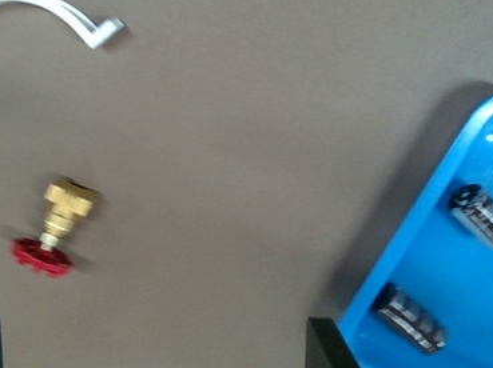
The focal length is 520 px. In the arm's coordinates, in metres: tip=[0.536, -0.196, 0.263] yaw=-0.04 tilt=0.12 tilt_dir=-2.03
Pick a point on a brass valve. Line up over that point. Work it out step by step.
Brass valve: pixel (59, 224)
Going straight down, the gripper lands at: (188, 162)
Gap right in the picture ~ -0.103 m
Gap up in the picture ~ -0.044 m
Picture right, in the arm's axes = (cos(yaw), sin(yaw)) = (cos(-0.04), sin(-0.04)) = (0.999, -0.040)
Picture up, in the arm's axes = (-sin(yaw), cos(yaw)) = (0.040, 0.999)
Move = gap right * picture right + gap up * picture up = -0.103 * (0.999, -0.040) + (-0.044) * (0.040, 0.999) = (-0.105, -0.040) m
Target = tip + move = (0.536, -0.196) + (-0.105, -0.040) = (0.431, -0.236) m
Distance to move = sqrt((-0.105)**2 + (-0.040)**2) = 0.112 m
Already lined up (within 0.02 m)? 0.112 >= 0.02, so no
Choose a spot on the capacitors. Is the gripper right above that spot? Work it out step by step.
Capacitors: pixel (412, 319)
Going straight down, the gripper lands at: (188, 162)
Gap right in the picture ~ 0.180 m
Gap up in the picture ~ -0.125 m
Picture right, in the arm's axes = (cos(yaw), sin(yaw)) = (cos(-0.04), sin(-0.04)) = (0.999, -0.040)
Picture up, in the arm's axes = (-sin(yaw), cos(yaw)) = (0.040, 0.999)
Move = gap right * picture right + gap up * picture up = 0.180 * (0.999, -0.040) + (-0.125) * (0.040, 0.999) = (0.175, -0.132) m
Target = tip + move = (0.536, -0.196) + (0.175, -0.132) = (0.711, -0.328) m
Distance to move = sqrt(0.175**2 + (-0.132)**2) = 0.219 m
Lined up (within 0.02 m)? 0.219 >= 0.02, so no
